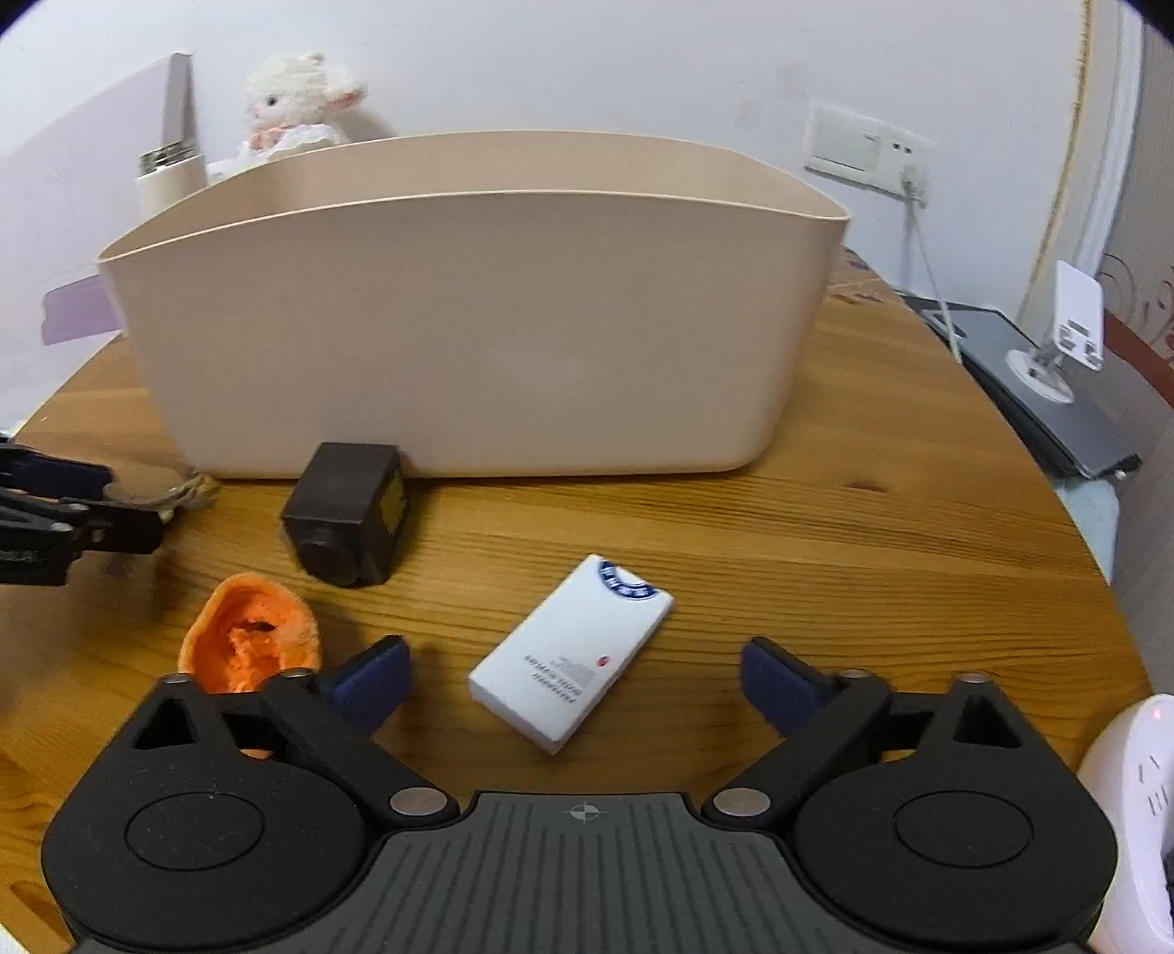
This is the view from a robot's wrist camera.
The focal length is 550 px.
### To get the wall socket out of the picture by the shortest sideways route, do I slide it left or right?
right

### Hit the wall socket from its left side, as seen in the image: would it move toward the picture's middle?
no

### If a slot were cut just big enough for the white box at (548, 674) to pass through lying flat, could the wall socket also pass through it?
no

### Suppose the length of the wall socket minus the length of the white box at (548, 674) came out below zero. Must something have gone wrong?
yes

